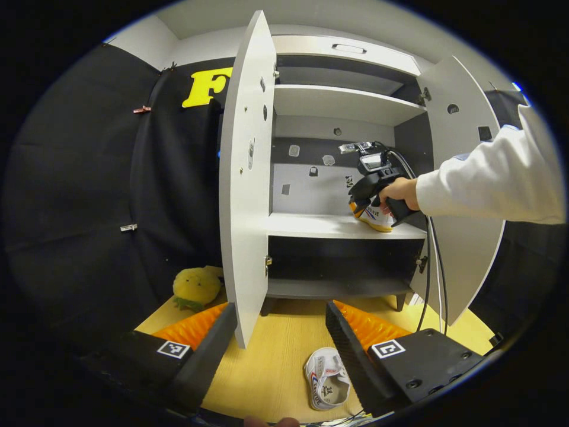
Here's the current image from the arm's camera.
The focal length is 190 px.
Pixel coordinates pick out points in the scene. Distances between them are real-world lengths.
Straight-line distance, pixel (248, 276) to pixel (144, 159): 93.2cm.
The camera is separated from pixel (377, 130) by 65.9cm.
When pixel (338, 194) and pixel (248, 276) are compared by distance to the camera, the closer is pixel (248, 276).
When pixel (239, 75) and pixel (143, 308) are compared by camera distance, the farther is pixel (143, 308).
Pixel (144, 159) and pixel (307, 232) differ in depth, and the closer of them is pixel (307, 232).
